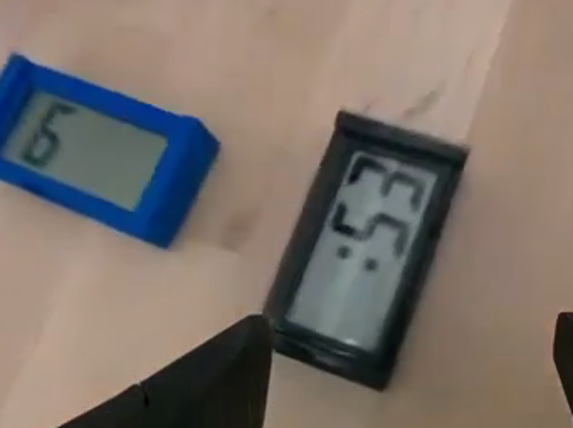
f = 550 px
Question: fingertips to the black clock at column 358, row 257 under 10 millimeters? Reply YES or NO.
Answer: NO

